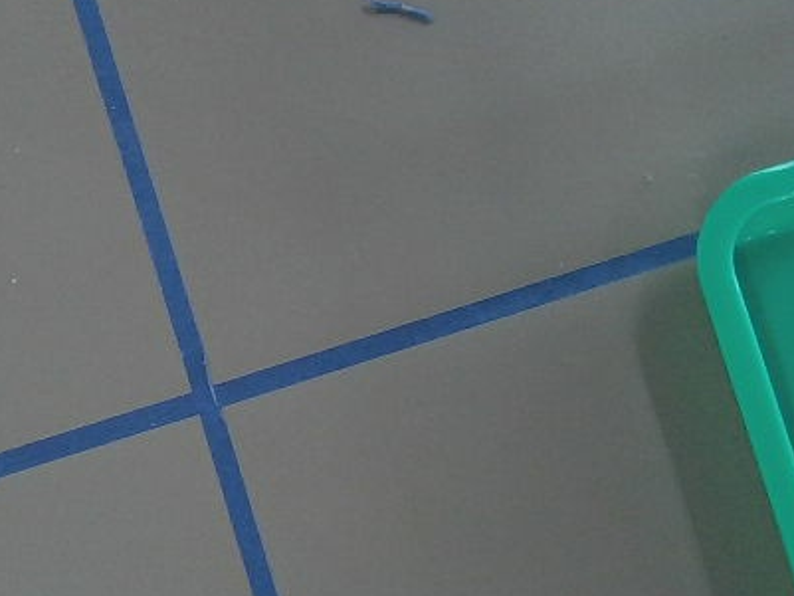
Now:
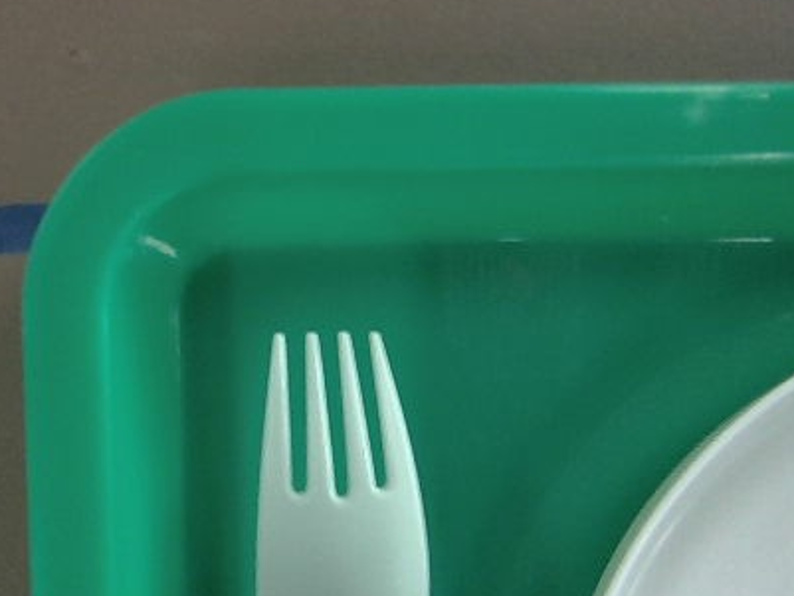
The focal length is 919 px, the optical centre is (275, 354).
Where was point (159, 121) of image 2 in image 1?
[734, 192]
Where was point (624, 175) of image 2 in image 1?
out of view
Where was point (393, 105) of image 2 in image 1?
out of view
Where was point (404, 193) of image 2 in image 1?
out of view
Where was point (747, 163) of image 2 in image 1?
out of view
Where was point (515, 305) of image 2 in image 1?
out of view
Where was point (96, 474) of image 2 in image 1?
[753, 340]
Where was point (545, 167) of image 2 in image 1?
out of view
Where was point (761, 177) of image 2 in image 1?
out of view
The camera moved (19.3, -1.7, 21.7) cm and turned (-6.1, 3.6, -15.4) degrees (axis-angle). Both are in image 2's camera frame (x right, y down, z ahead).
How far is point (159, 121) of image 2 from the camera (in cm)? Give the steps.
Match in image 1: (734, 192)
Lens distortion: small
With the camera's turn undone = (734, 192) rotated by (6.1, -3.6, 15.4) degrees = (710, 216)
Disparity in x = 710 - 159 = 551 px
Pixels from centre = 710 - 275 = 435 px
Depth = (focal length * move right - pixels from centre * move ahead) / disparity = (919 * 19.3 - 435 * 21.7) / 551 = (17736.7 - 9439.5) / 551 = 8297.2 / 551 = 15.1 cm
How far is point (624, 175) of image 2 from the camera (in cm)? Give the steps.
Match in image 1: out of view, so can't triangulate
Depth ≈ 15.7 cm
